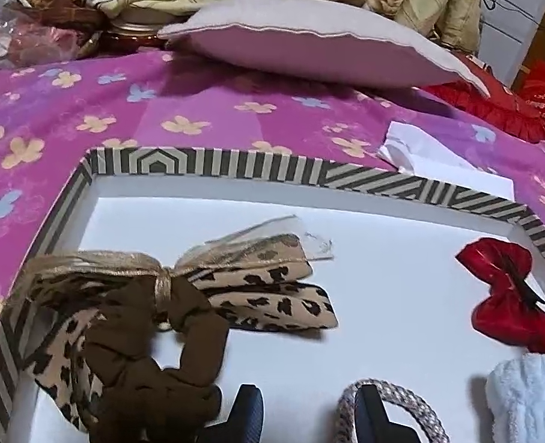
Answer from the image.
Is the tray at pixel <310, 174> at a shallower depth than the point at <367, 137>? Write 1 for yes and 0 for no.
1
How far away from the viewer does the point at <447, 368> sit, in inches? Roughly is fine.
approx. 6 in
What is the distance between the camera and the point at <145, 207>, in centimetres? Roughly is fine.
approx. 22 cm
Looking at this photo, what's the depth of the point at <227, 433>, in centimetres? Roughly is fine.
approx. 8 cm
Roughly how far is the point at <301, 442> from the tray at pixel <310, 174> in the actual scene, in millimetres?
approx. 159 mm
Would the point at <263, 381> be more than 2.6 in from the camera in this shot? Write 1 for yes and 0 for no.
1
